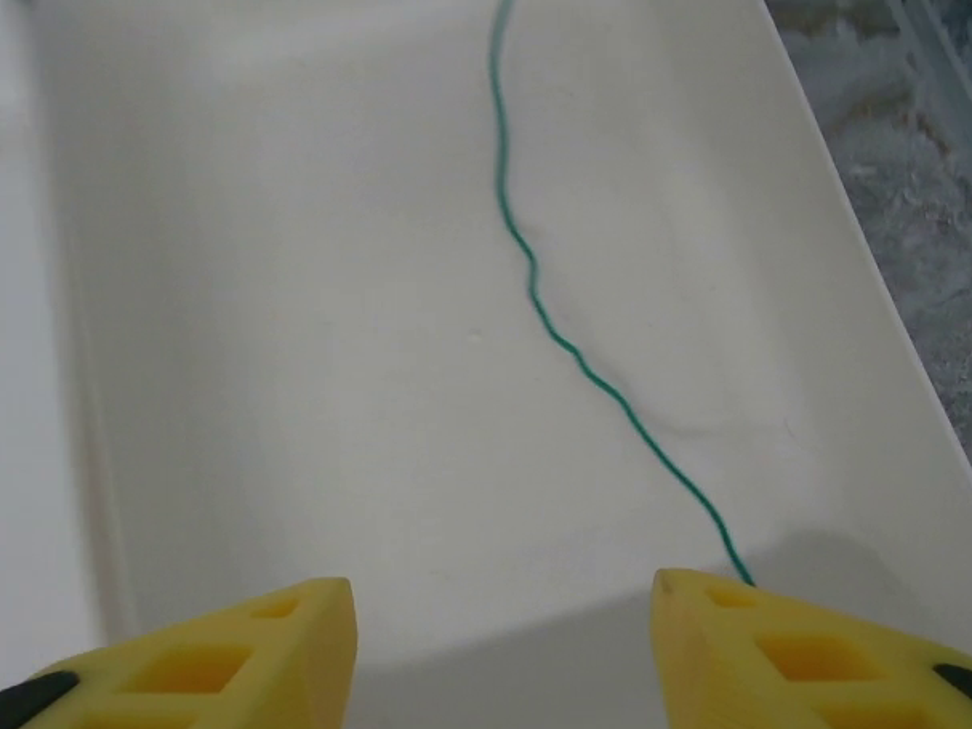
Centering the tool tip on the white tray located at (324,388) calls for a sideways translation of 7.3 centimeters to the left.
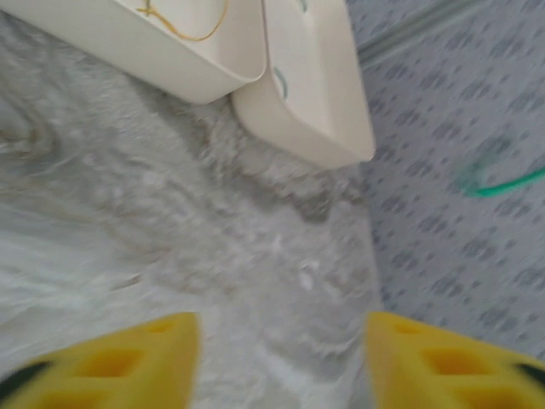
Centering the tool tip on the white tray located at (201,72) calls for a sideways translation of 6.9 centimeters to the left.
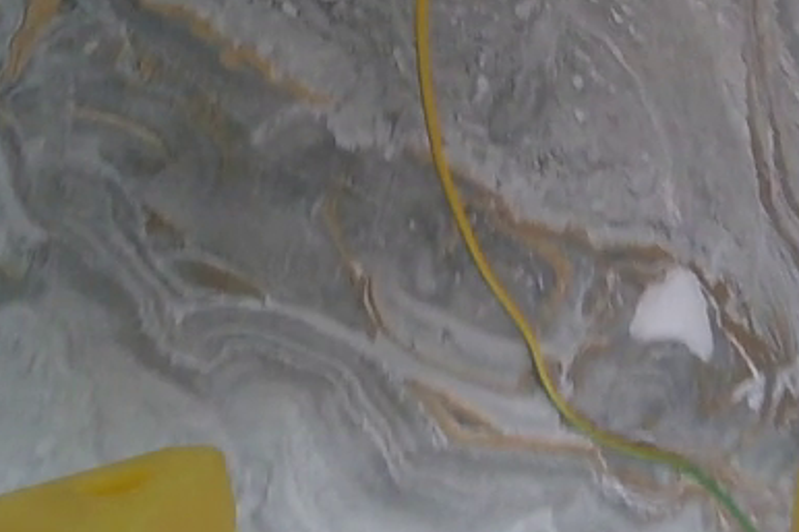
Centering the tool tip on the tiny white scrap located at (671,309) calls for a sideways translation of 3.4 centimeters to the right.
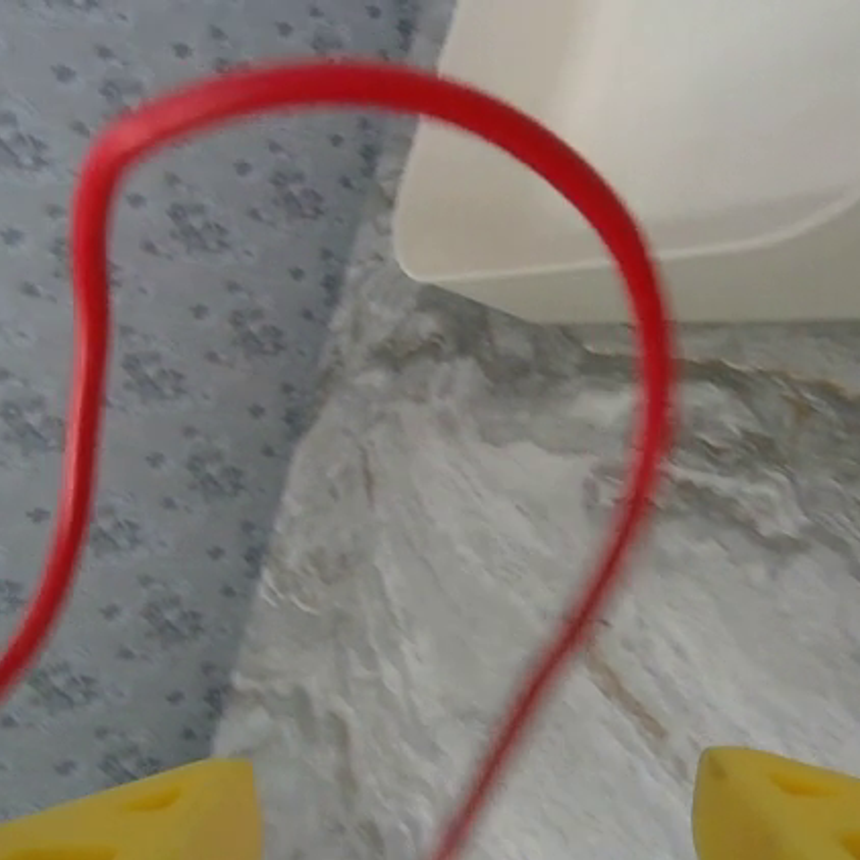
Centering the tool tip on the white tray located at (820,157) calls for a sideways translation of 12.6 centimeters to the right.
